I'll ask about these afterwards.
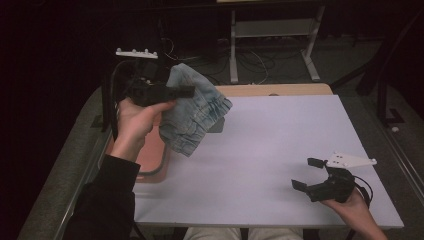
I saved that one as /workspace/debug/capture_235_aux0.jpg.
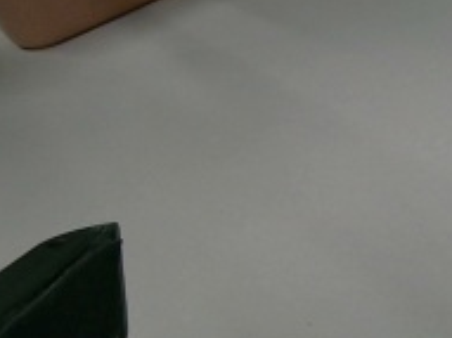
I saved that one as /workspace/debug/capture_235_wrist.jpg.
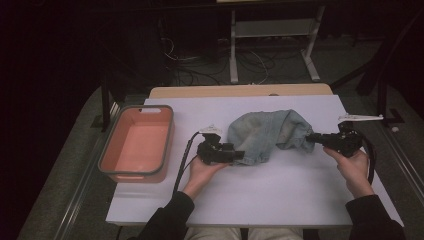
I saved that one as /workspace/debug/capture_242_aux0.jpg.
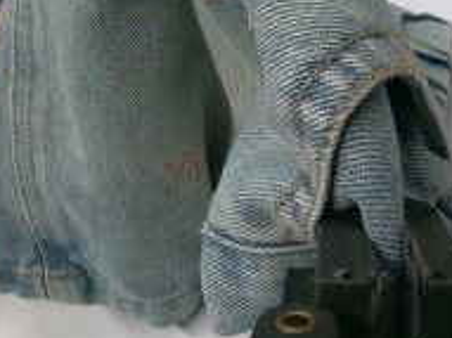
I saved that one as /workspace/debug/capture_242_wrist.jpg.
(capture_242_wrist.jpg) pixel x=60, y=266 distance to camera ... 9.1 inches
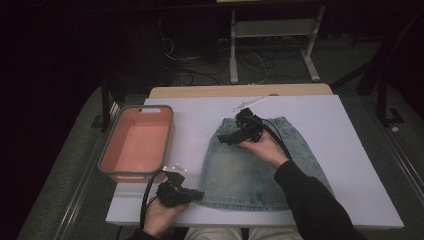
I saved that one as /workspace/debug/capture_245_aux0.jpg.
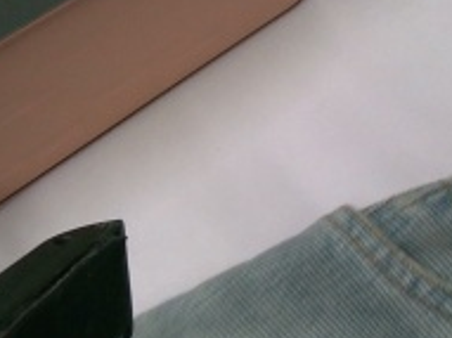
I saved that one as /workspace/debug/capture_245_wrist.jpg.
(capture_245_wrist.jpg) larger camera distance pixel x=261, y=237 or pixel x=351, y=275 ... pixel x=261, y=237
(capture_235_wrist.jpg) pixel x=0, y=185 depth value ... 12.5 inches
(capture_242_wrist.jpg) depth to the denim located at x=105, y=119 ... 7.0 inches
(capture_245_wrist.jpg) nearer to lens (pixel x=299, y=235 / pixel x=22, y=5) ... pixel x=299, y=235
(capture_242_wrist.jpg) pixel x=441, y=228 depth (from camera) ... 3.4 inches
